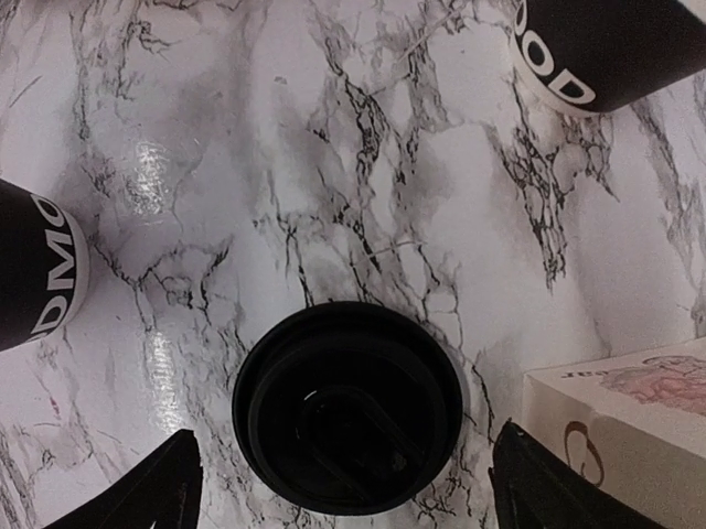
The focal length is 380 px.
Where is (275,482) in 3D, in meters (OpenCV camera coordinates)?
(-0.026, 0.083, 0.126)

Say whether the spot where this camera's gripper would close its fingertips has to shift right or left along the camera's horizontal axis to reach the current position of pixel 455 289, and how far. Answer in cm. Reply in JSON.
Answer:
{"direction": "right", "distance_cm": 4.2}

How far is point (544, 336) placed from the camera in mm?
143

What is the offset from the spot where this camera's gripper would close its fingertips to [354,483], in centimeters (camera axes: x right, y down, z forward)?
(0.3, 2.9, 2.9)

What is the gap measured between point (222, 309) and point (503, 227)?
117 mm

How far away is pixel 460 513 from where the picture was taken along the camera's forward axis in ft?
0.46

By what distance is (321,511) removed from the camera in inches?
4.97

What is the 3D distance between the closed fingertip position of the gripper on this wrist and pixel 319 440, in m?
0.04

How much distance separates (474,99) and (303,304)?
0.368ft

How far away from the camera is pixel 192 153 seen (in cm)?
14.7

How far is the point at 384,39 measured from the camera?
0.15 metres

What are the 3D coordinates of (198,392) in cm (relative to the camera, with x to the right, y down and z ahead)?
(-6.0, 5.4, 14.3)

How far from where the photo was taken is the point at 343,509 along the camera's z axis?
0.406ft

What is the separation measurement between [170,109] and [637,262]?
227mm

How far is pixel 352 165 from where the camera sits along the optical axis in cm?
14.7

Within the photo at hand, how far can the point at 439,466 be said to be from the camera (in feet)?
0.43

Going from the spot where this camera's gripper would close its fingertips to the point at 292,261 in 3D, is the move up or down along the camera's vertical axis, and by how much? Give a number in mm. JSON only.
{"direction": "up", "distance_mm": 52}

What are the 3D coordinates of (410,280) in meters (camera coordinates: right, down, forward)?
(0.026, 0.007, 0.145)

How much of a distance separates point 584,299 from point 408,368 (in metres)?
0.09

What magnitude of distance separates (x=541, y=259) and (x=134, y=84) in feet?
0.66

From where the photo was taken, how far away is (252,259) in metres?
0.14

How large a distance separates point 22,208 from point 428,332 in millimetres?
163
